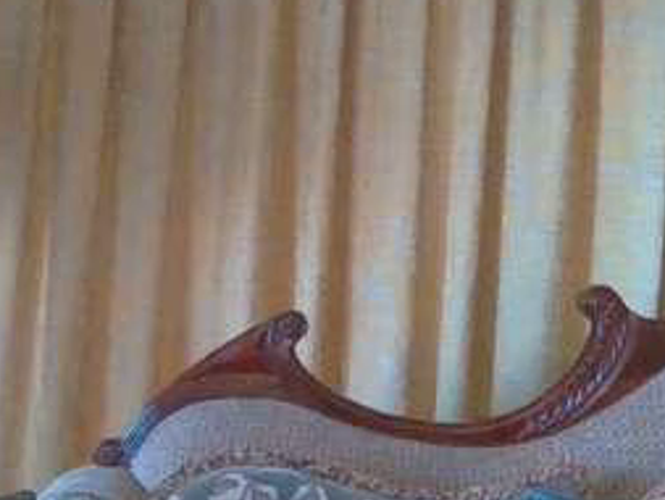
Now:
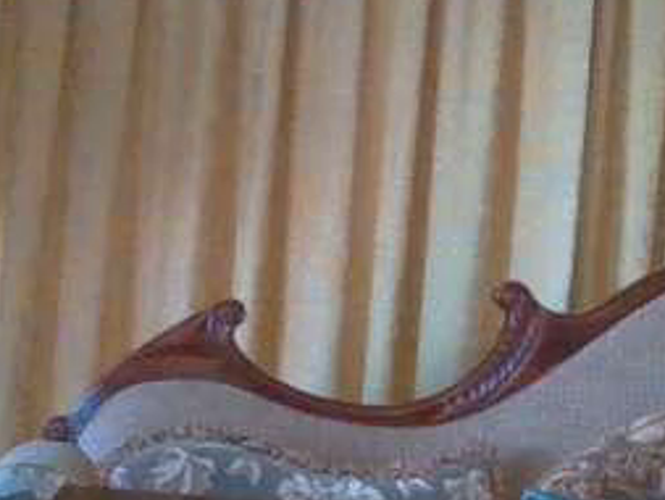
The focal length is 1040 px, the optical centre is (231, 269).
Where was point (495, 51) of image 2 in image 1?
[570, 37]
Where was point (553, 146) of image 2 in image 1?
[636, 137]
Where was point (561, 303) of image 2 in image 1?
[653, 309]
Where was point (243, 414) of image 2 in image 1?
[307, 435]
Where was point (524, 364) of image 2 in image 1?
[614, 376]
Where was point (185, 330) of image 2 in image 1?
[242, 344]
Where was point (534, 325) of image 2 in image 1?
[624, 332]
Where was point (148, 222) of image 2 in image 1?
[202, 230]
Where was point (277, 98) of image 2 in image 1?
[336, 95]
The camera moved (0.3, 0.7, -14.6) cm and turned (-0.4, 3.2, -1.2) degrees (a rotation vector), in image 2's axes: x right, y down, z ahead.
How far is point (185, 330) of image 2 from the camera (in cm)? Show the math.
Same point in image 1: (242, 344)
Lens distortion: small
Corrected for the turn = (242, 344) rotated by (0.4, -3.2, 1.2) degrees = (182, 336)
Shift in y = 336 - 330 = 6 px, too small to triangulate
Depth: about 205.6 cm
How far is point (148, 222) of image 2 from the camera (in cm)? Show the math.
Same point in image 1: (202, 230)
Lens distortion: small
Corrected for the turn = (202, 230) rotated by (0.4, -3.2, 1.2) degrees = (145, 221)
Shift in x = 145 - 148 = -3 px, too small to triangulate
Depth: about 256.9 cm
